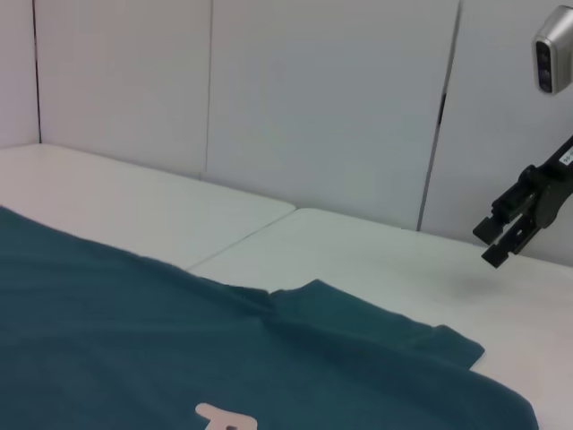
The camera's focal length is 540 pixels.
Operator: What is the true 3D distance from the point at 162,394 to the point at 50,207?
1. 0.458 meters
2. 0.304 meters
Robot: 1
Operator: How far off is the point at 323,90 from the point at 21,355?
1. 0.972 meters
2. 0.339 meters
3. 1.646 meters
4. 0.574 meters
Robot: 4
Operator: Let me know the depth of the point at 50,207.
1. 0.770 meters
2. 0.493 meters
Robot: 1
Operator: What's the range from the camera to the point at 568,229?
1. 0.747 meters
2. 0.365 meters
3. 0.179 meters
Robot: 1
Operator: how far is it the point at 568,229 to the point at 454,91
1. 0.243 meters
2. 0.110 meters
3. 0.163 meters
Robot: 1
Operator: Which has the larger depth value, the point at 21,355 or the point at 323,90?
1. the point at 21,355
2. the point at 323,90
Robot: 2
Operator: Out of the point at 162,394 and the point at 454,91, which is closer in?
1. the point at 454,91
2. the point at 162,394
Robot: 2
Operator: Checking: how far is the point at 43,90 from my camera right now?
1. 0.763 meters
2. 0.537 meters
3. 1.085 meters
4. 1.542 meters
Robot: 3
